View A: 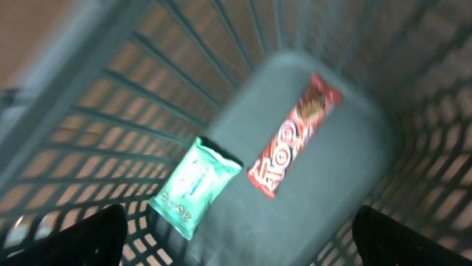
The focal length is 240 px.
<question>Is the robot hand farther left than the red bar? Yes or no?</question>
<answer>yes</answer>
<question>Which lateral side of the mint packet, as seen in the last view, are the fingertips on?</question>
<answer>right</answer>
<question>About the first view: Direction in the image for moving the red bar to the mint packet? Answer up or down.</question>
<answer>down</answer>
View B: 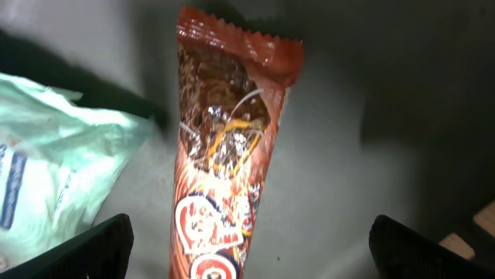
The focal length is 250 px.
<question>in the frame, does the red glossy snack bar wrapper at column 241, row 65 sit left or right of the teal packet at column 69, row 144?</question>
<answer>right</answer>
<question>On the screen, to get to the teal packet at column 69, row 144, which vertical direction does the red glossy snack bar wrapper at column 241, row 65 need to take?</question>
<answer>down</answer>
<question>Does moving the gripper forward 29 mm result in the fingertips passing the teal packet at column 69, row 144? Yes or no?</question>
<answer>yes</answer>
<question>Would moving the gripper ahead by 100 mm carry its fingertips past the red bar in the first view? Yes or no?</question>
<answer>no</answer>
